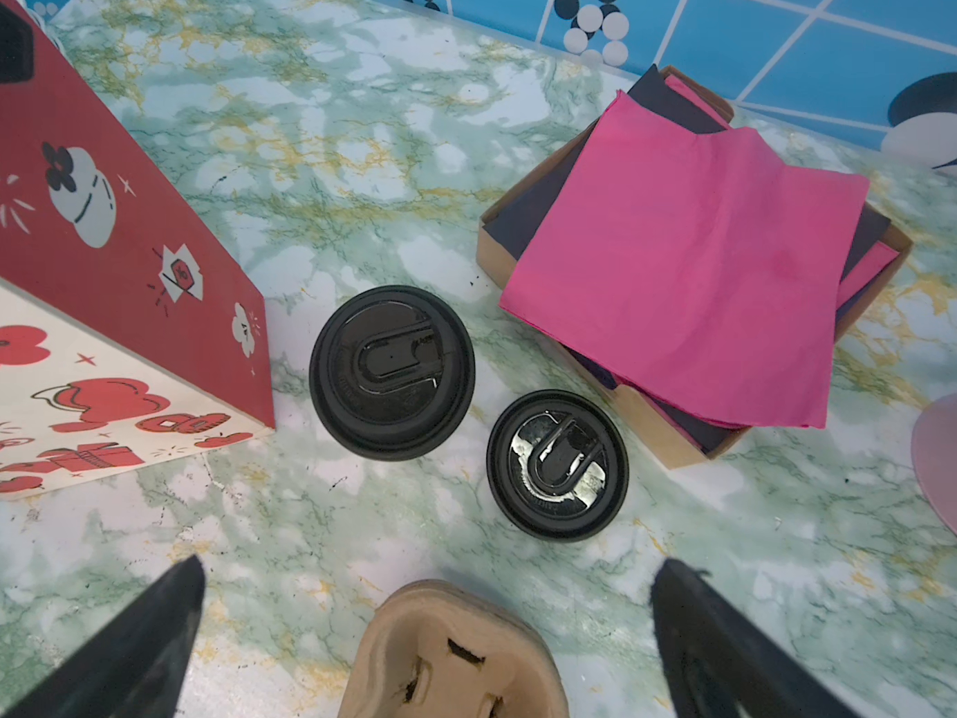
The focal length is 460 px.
To point directly at the brown cup carrier at (453, 674), which way does the arm need to shift in the wrist camera view, upward or downward? down
How far should you strafe to line up with the brown cup carrier at (453, 674)? right by 1.8 centimeters
How far is the brown cup carrier at (453, 674) in front of your fingers, counting only the direction they point? 8.6 centimeters
Tell me whether the jaws would still fall short of the black round plastic sip lid at (394, 355) once pushed 30 centimeters along their axis. Yes or no? no
can u tell if the black round plastic sip lid at (394, 355) is left or right of gripper left
